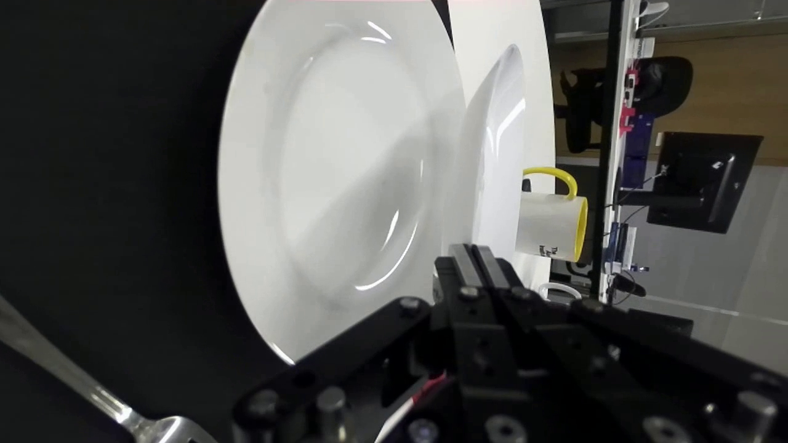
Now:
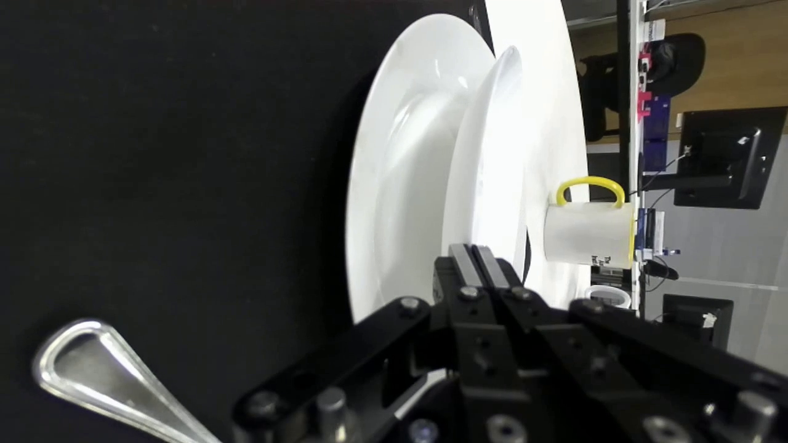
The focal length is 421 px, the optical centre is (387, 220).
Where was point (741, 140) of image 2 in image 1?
[715, 164]
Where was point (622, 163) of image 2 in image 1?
[601, 176]
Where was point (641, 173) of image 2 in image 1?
[618, 188]
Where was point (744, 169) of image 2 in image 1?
[716, 193]
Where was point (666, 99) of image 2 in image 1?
[650, 118]
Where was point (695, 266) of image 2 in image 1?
[663, 285]
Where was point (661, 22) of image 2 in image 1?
[651, 40]
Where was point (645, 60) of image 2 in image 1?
[632, 76]
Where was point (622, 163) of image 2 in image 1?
[601, 177]
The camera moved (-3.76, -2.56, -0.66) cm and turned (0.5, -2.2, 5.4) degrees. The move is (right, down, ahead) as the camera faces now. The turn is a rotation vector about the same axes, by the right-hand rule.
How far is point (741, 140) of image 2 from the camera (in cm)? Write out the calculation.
In image 1: (715, 164)
Lens distortion: small
With the camera's turn undone = (715, 164) rotated by (-0.5, 2.2, -5.4) degrees = (734, 134)
Shift in x = 734 - 741 = -7 px, too small to triangulate
Estimated depth ~ 198.2 cm
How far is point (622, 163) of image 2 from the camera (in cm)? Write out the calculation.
In image 1: (601, 176)
Lens distortion: small
With the camera's turn undone = (601, 176) rotated by (-0.5, 2.2, -5.4) degrees = (616, 158)
Shift in x = 616 - 622 = -6 px, too small to triangulate
Estimated depth ~ 216.6 cm
